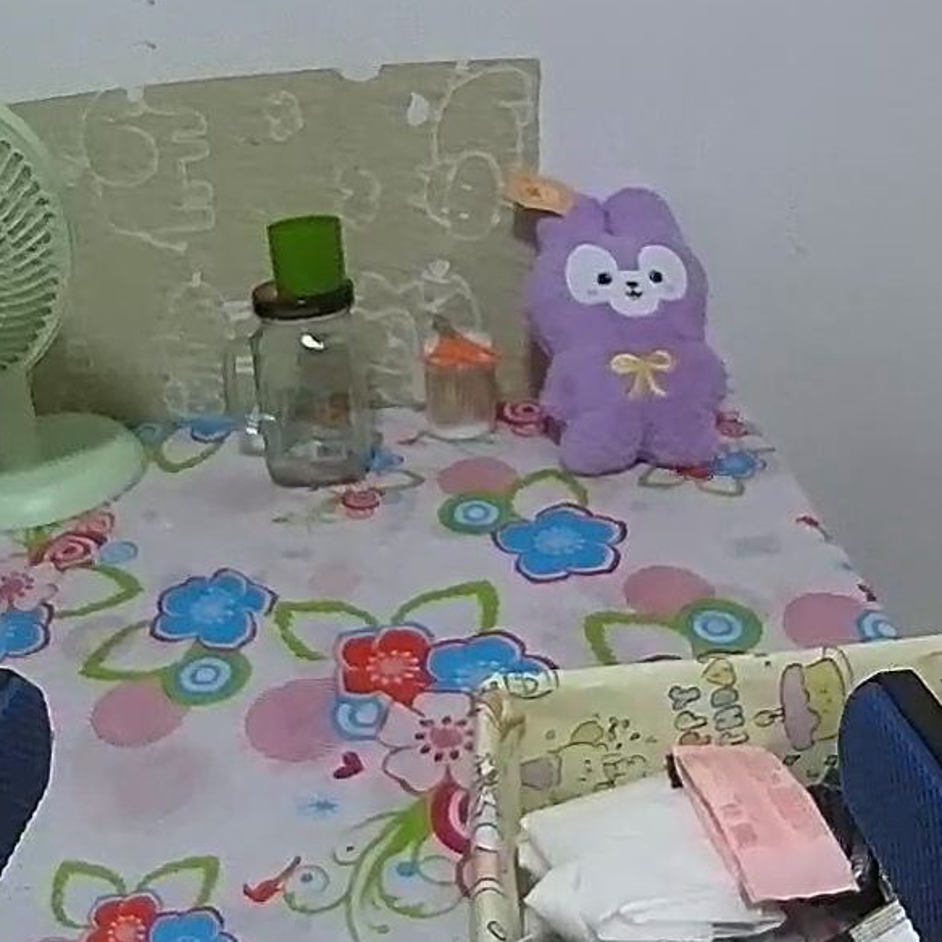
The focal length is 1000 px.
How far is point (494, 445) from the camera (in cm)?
76.4
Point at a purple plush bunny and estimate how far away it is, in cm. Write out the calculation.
Position in the image: (615, 295)
Edge pixels: (543, 346), (704, 320)
Size in pixels = √((704 − 543)² + (346 − 320)²) = 163 px
True size ≈ 12.1 cm
Depth = focal length × true size ÷ size in pixels = 1000 × 12.1 ÷ 163 = 74.2 cm
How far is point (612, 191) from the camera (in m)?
0.785
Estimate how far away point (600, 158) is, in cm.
77.5
